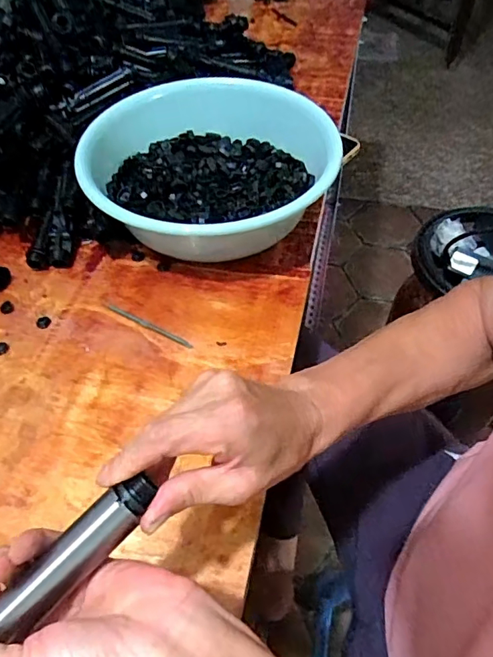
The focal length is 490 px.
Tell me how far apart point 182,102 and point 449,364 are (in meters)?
0.491

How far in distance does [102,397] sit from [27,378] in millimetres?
83

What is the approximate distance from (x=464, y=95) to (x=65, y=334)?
2.094 m

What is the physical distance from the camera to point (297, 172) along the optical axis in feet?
2.006

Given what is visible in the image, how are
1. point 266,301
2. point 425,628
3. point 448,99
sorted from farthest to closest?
point 448,99 → point 266,301 → point 425,628

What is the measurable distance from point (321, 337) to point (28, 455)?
96.7 centimetres

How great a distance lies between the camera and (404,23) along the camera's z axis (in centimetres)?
213.2

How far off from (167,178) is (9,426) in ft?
1.152

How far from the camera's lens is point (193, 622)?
0.778ft

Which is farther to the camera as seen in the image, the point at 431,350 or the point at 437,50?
the point at 437,50

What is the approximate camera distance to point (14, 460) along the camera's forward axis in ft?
1.414

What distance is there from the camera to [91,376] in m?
0.481

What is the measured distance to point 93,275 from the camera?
1.861 feet

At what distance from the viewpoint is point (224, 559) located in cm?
38.3

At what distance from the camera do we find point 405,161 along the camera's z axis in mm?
1751

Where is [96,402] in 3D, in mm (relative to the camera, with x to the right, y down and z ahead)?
(-143, 71, 464)

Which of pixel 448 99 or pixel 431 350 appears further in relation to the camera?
pixel 448 99

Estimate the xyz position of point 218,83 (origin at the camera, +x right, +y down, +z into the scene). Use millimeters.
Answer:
(-37, -324, 644)

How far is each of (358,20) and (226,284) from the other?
76.4cm

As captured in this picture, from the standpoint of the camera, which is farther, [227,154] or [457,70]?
[457,70]

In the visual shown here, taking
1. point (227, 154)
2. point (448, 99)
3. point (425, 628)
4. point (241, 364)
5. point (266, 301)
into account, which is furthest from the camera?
point (448, 99)

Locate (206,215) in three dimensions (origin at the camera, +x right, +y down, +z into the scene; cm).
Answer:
(-4.8, -13.5, 58.2)

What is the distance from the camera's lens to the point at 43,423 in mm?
452
